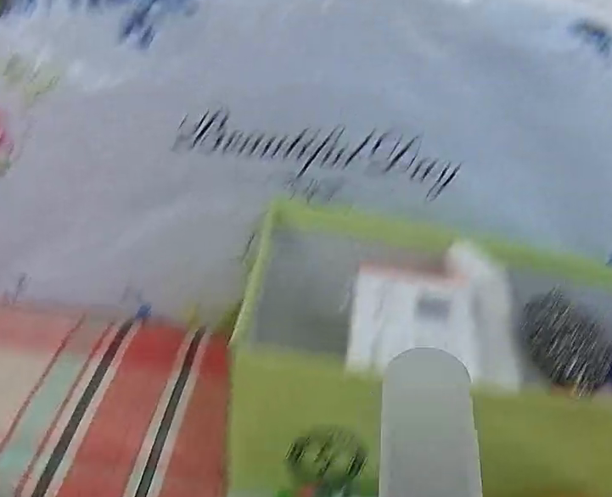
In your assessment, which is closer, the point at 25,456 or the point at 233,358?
the point at 233,358

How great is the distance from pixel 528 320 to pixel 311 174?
0.155 meters

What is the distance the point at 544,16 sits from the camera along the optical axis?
0.340m

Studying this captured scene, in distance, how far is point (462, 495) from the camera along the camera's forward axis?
0.433 feet

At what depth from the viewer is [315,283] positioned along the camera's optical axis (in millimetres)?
406

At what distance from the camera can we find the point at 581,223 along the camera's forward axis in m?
0.389

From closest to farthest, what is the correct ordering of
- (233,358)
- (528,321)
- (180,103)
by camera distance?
(233,358) < (528,321) < (180,103)

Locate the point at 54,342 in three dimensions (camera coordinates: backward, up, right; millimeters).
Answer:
(-378, -52, -162)

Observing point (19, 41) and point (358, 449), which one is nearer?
point (358, 449)

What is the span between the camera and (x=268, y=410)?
263 mm

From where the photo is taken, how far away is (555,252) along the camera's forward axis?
1.300 ft

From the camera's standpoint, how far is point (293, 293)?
1.341 feet

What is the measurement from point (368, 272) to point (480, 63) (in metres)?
0.140

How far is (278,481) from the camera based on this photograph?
11.10 inches

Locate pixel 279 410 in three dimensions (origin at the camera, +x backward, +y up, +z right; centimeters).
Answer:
(-26.1, -6.7, -1.2)

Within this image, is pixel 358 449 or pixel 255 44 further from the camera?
pixel 255 44

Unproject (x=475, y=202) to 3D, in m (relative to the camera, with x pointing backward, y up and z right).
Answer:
(-0.386, 0.031, 0.105)

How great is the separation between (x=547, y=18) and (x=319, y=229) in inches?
7.45

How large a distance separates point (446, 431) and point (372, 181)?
25.0 centimetres

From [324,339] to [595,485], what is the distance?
0.200 meters

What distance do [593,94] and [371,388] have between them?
23.8 cm

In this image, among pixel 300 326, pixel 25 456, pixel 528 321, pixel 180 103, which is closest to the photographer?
pixel 25 456

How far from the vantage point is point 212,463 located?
302mm
